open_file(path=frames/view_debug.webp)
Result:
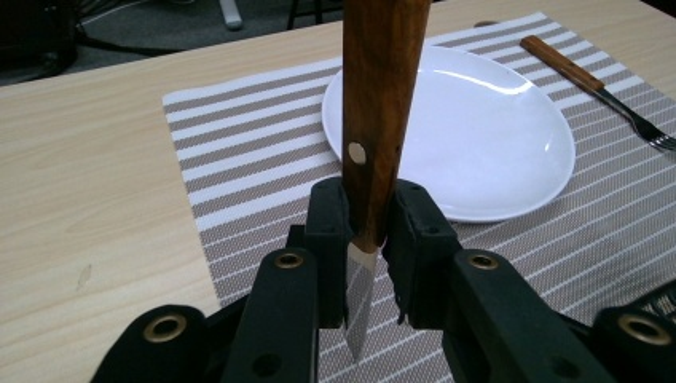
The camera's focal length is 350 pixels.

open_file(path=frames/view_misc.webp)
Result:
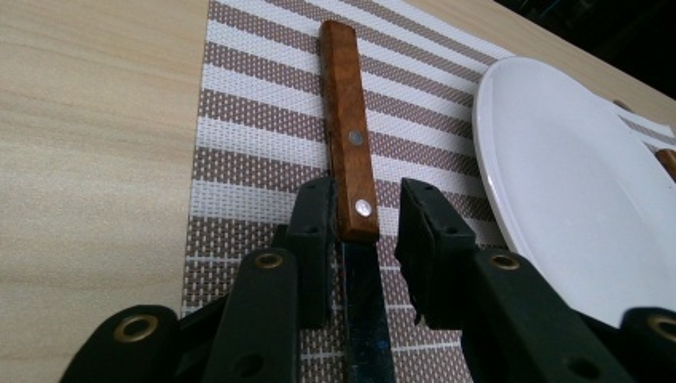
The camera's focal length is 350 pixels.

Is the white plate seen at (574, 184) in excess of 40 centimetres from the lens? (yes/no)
No.
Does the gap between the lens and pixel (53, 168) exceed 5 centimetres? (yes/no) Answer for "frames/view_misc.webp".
Yes.
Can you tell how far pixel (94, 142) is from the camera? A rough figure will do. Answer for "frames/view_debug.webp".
The range from the camera to pixel (94, 142) is 27 centimetres.
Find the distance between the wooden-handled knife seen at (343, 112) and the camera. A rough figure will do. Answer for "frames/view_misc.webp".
Seen from the camera, the wooden-handled knife seen at (343, 112) lies at a depth of 13 centimetres.
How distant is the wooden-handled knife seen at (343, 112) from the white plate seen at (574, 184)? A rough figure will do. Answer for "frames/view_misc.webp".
The wooden-handled knife seen at (343, 112) lies at a distance from the white plate seen at (574, 184) of about 16 centimetres.
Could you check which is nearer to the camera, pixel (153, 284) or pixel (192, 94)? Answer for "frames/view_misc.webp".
Of pixel (153, 284) and pixel (192, 94), the camera is closer to pixel (153, 284).
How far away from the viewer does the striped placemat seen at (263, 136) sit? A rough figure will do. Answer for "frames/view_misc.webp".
The striped placemat seen at (263, 136) has a depth from the camera of 12 centimetres.
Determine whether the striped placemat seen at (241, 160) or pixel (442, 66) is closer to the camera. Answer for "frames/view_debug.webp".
When the striped placemat seen at (241, 160) and pixel (442, 66) are compared by distance to the camera, the closer is the striped placemat seen at (241, 160).
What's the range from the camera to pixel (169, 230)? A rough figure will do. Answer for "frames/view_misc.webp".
Along the camera's viewing axis, pixel (169, 230) is 9 centimetres out.
